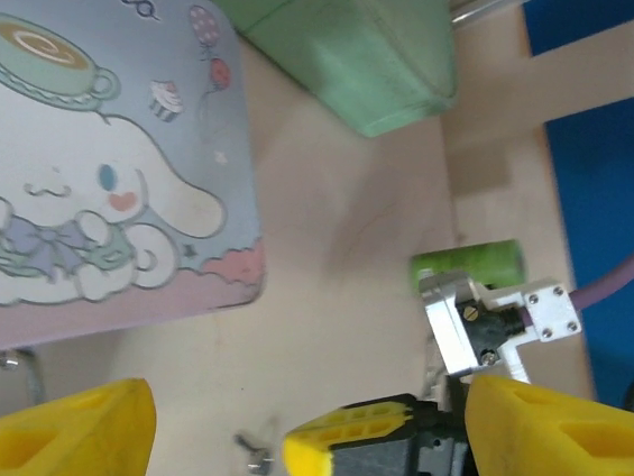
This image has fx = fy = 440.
| the spot at pixel (196, 436) vs the spot at pixel (432, 111) farther | the spot at pixel (432, 111) |
| the spot at pixel (163, 247) vs the spot at pixel (82, 467) closest | the spot at pixel (82, 467) |
| the spot at pixel (275, 249) camera range | 306 millimetres |
| camera-to-spot at pixel (294, 328) distance | 308 millimetres |
| the spot at pixel (163, 247) / the spot at pixel (302, 34) distance | 223 millimetres |
